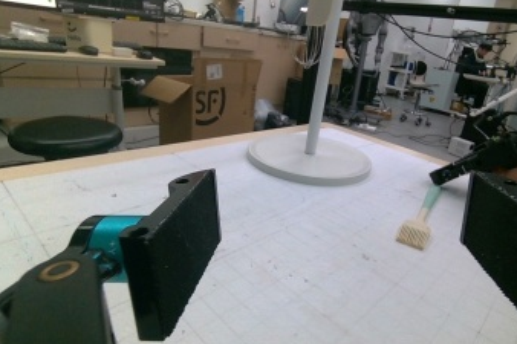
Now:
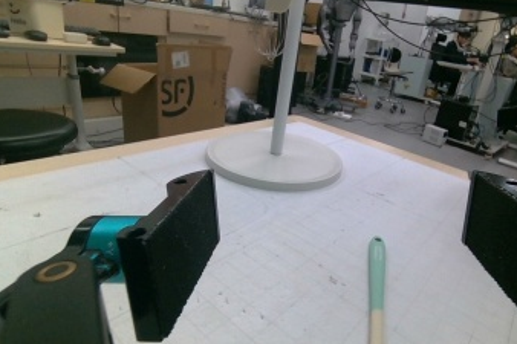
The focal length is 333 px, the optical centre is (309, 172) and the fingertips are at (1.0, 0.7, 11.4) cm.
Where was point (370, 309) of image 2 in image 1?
[400, 281]
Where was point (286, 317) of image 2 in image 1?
[326, 282]
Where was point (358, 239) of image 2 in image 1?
[387, 226]
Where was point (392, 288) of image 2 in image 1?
[419, 266]
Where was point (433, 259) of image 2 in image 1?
[457, 245]
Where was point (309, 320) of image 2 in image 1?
[346, 285]
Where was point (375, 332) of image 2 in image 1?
[404, 298]
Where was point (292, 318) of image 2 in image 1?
[332, 283]
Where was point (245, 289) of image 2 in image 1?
[290, 259]
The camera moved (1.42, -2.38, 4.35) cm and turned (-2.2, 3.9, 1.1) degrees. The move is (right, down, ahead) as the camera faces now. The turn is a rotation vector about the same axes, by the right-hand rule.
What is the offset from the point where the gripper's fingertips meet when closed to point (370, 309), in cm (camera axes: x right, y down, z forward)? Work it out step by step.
Same point in image 1: (400, 281)
Lens distortion: small
Without the rotation = (400, 281) rotated by (2.2, -3.9, -1.1) degrees = (377, 264)
Shift in y = 264 - 309 = -45 px
Pixels from centre = 264 - 172 = 92 px
Depth = (focal length × move down - pixels from centre × move ahead) / shift = (333 × (-2.38) - 92 × 4.35) / (-45) = (-792.54 - 400.2) / (-45) = -1192.74 / (-45) = 26.5 cm
Right of the camera = (x - centre x) × depth / focal length = (370 - 309) × 26.5 / 333 = 4.9 cm
Down from the camera = (y - centre y) × depth / focal length = (309 - 172) × 26.5 / 333 = 10.9 cm
Offset = (right, down, depth) - fingertips = (4.9, 10.9, 26.5) - (1.0, 0.7, 11.4) = (3.9, 10.2, 15.1) cm
Between the fingers? no
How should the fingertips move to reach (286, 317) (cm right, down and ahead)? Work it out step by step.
Same point in image 1: (326, 282)
Lens distortion: small
Without the rotation = (326, 282) rotated by (2.2, -3.9, -1.1) degrees = (305, 268)
Shift in y = 268 - 317 = -49 px
Pixels from centre = 268 - 172 = 96 px
Depth = (focal length × move down - pixels from centre × move ahead) / shift = (333 × (-2.38) - 96 × 4.35) / (-49) = (-792.54 - 417.6) / (-49) = -1210.14 / (-49) = 24.7 cm
Right of the camera = (x - centre x) × depth / focal length = (286 - 309) × 24.7 / 333 = -1.7 cm
Down from the camera = (y - centre y) × depth / focal length = (317 - 172) × 24.7 / 333 = 10.8 cm
Offset = (right, down, depth) - fingertips = (-1.7, 10.8, 24.7) - (1.0, 0.7, 11.4) = (-2.7, 10.1, 13.3) cm
Between the fingers? no
